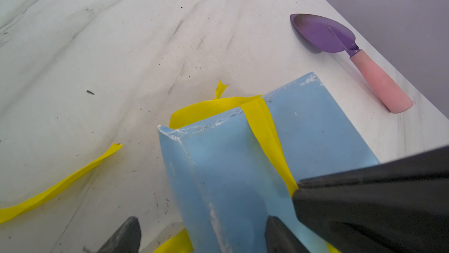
<question>If the purple trowel and the pink handle were swept rightward together in the camera's view, which of the pink handle or the purple trowel would be at the back, liable to be bumped from behind?</question>
<answer>The purple trowel.</answer>
<question>Making a two-panel strip of the pink handle and the purple trowel arranged as they are in the photo, which panel goes on the right, the purple trowel or the pink handle?</question>
<answer>The pink handle.</answer>
<question>If you crop this photo from the bottom edge upward, is the purple trowel the last of the two to be cut away, compared with the pink handle?</question>
<answer>Yes.</answer>
